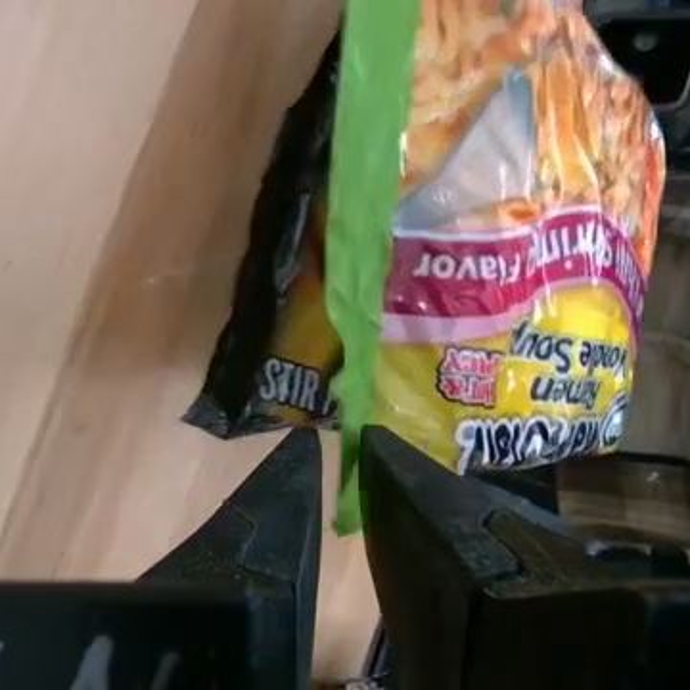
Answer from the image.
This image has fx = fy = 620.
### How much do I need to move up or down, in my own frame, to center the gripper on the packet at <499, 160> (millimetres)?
49 mm up.

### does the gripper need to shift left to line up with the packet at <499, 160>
No.

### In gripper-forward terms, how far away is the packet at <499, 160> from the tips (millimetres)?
About 34 mm.

